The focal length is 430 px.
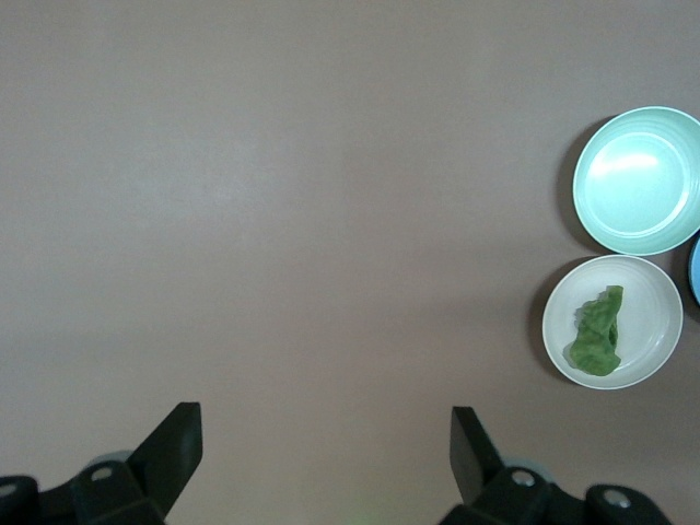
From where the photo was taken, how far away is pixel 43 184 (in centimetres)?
60.0

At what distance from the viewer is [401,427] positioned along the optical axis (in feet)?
2.126

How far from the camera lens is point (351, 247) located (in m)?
0.609

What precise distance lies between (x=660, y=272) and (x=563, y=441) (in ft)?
0.944

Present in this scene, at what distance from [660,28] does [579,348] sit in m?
0.445

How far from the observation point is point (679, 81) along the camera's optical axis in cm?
57.1

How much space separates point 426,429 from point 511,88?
0.509 meters

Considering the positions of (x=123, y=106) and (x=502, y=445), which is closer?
(x=123, y=106)

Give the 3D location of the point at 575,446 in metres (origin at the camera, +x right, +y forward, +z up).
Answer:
(0.344, 0.651, -0.278)

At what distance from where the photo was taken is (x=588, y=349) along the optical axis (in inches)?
23.54

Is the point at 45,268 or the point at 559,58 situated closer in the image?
the point at 559,58

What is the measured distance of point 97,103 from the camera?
58.3 centimetres

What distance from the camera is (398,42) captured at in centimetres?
56.8

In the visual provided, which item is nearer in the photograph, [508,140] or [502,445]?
[508,140]

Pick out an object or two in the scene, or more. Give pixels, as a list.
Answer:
- blue plate (696, 268)

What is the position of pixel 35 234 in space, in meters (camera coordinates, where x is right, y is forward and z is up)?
(-0.462, 0.611, 0.047)

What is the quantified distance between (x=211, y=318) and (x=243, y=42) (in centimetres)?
39.0

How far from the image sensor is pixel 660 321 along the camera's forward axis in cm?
60.8
